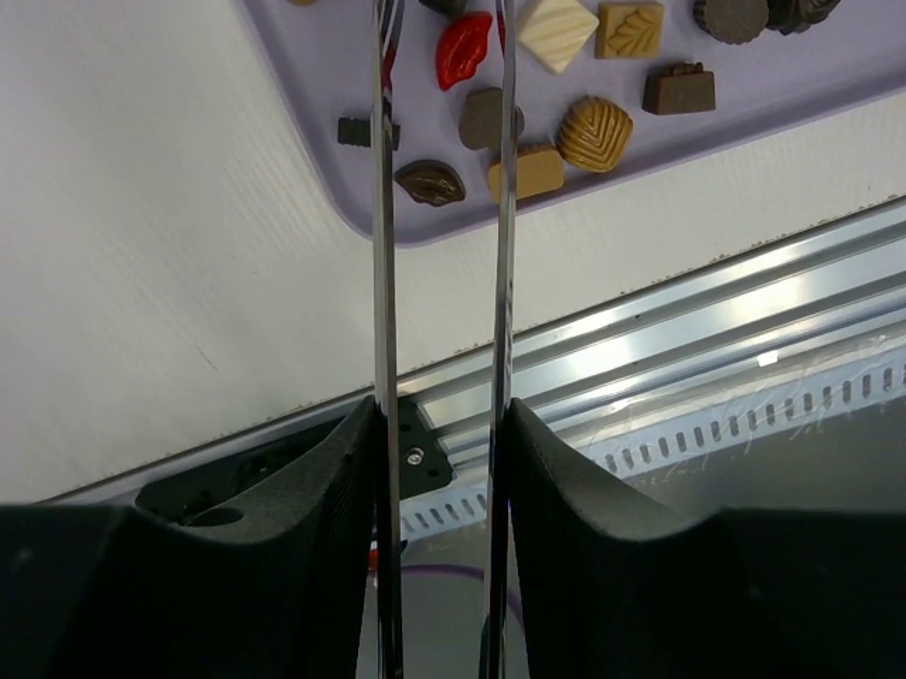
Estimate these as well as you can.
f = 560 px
what side of the gripper is the lilac tray at pixel (779, 84) on, horizontally speaking, in this image?
[A] left [B] right

[B]

Would the gripper fingertips overshoot the cream square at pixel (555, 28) given a forward move of 0.08 meters?
[A] No [B] Yes

[A]

Which sideways direction should the gripper take to stay clear of the cream square?
[A] right [B] left

[B]

